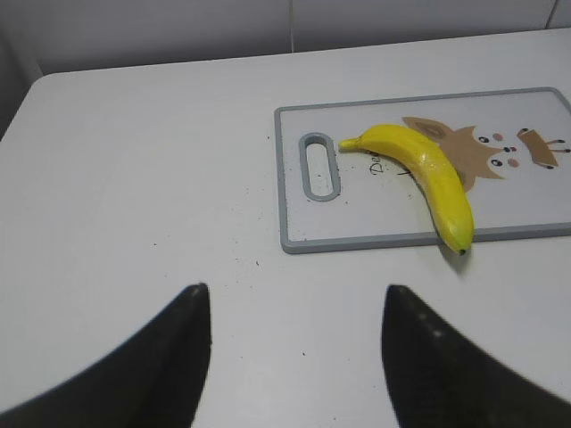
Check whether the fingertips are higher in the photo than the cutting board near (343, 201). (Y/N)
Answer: N.
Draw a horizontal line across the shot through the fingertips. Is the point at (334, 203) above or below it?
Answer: Above.
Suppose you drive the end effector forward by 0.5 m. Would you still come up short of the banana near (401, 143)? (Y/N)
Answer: N.
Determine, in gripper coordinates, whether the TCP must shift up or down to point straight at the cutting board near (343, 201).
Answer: Down.
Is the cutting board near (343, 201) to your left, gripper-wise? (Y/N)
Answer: N.
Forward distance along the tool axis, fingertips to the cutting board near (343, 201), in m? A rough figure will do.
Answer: 0.33 m.
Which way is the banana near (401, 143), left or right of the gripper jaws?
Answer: Right.
